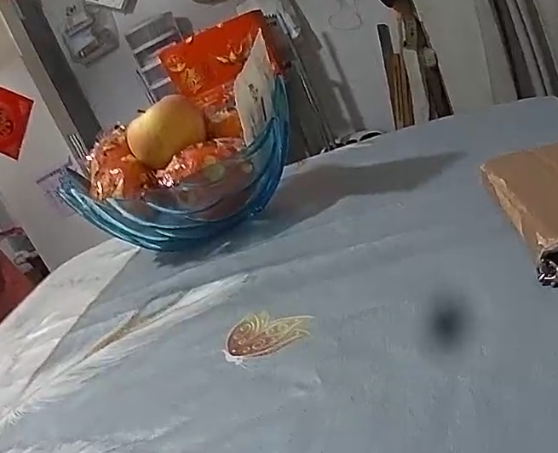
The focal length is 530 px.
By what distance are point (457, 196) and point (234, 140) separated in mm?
213

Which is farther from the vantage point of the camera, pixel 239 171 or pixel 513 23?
pixel 513 23

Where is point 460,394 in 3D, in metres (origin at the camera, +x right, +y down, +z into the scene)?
(0.072, 0.064, 0.190)

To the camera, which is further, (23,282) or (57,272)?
(23,282)

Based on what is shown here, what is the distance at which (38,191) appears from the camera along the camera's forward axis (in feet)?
7.97

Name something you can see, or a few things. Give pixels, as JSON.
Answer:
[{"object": "blue glass fruit bowl", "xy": [191, 188]}]

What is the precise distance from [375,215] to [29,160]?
2368 millimetres

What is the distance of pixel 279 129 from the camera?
19.55 inches

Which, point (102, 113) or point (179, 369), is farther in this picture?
point (102, 113)

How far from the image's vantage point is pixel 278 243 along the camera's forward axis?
439 millimetres

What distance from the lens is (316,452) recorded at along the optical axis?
19.4 centimetres

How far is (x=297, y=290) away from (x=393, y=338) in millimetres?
102

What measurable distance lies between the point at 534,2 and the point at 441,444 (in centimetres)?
231.1

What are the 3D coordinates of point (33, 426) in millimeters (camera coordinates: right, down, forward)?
(-182, 133, 333)

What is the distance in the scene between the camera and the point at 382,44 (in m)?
2.25

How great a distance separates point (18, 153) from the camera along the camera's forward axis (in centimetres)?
235.3

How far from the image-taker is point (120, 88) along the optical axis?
248.2 cm

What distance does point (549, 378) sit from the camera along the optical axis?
177 mm
